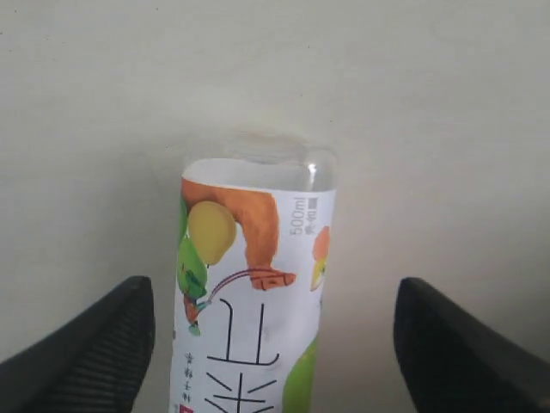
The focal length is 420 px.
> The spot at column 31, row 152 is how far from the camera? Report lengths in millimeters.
~220 mm
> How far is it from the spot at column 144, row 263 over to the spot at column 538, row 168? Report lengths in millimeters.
~204 mm
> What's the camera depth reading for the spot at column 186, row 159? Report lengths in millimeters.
~215 mm
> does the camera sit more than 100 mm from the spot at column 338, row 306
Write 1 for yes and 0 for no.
1
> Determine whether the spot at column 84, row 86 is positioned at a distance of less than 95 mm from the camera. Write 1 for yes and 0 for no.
0
